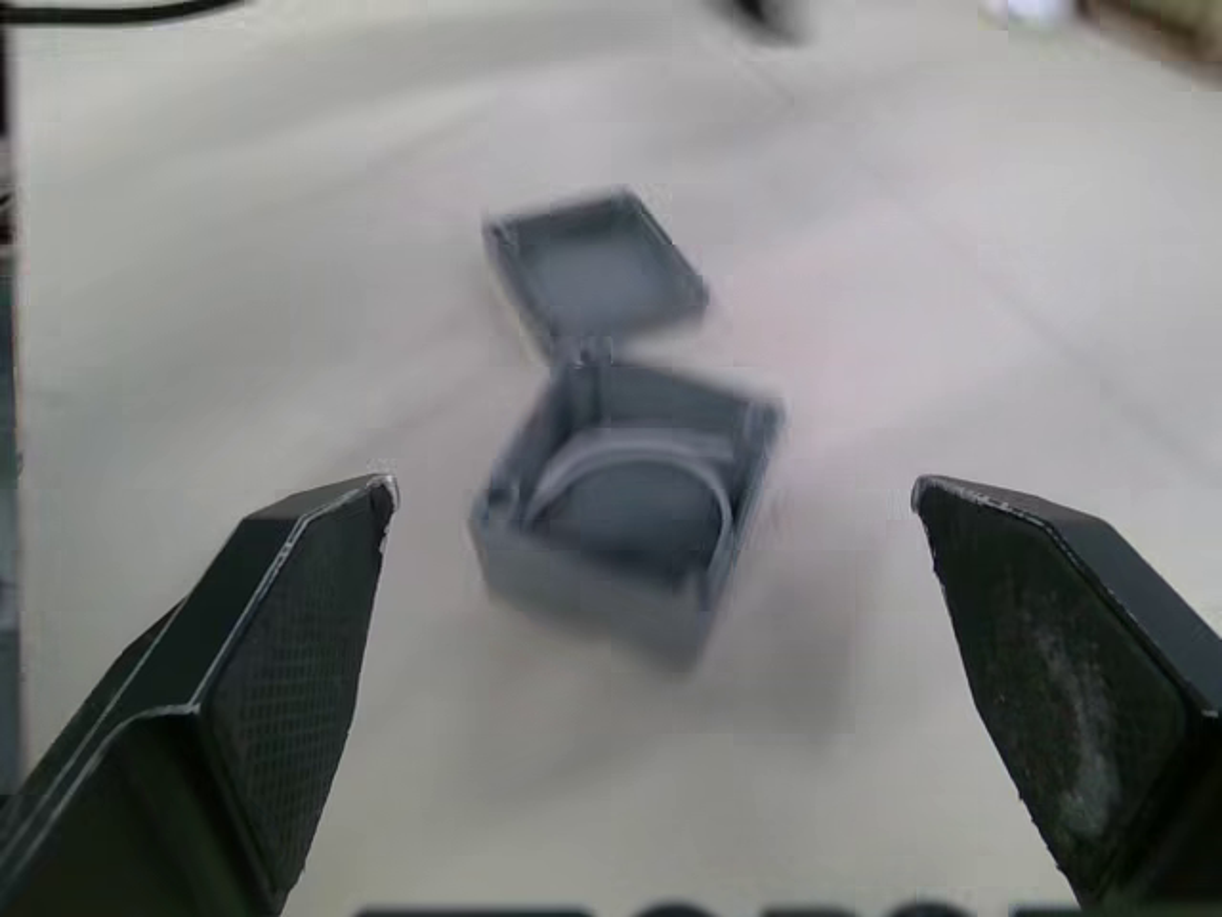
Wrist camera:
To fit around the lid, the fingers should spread seventy-one millimetres.
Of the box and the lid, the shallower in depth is the box.
